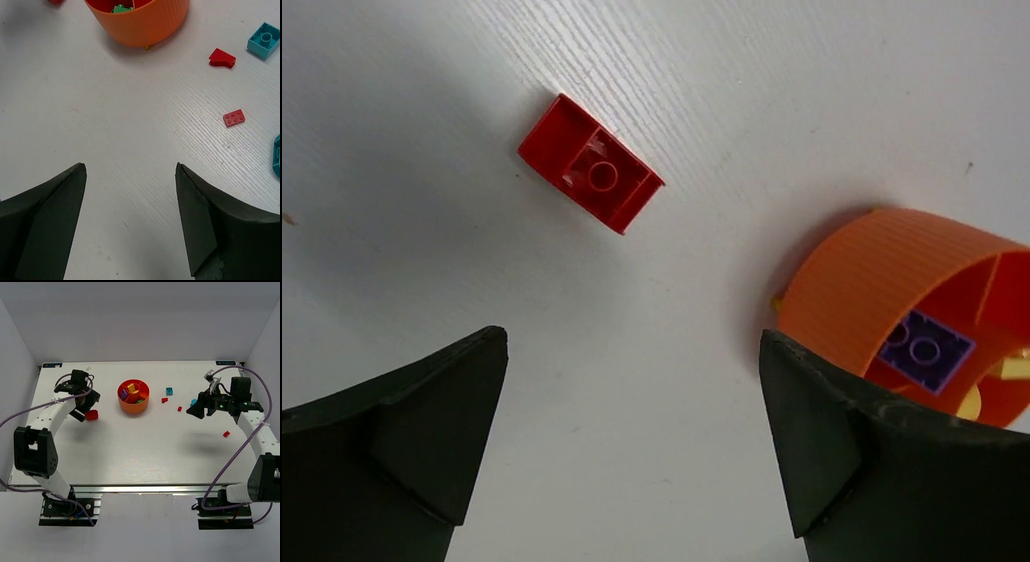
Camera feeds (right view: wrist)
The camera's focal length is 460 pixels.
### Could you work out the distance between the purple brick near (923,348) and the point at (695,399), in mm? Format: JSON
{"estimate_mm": 156}

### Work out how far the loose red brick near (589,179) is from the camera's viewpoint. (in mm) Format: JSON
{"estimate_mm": 196}

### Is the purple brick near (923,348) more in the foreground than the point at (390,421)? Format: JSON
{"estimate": false}

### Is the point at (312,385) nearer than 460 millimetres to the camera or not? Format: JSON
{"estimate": true}

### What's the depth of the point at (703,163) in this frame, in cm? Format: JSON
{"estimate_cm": 25.4}

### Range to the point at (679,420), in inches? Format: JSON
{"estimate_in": 13.3}

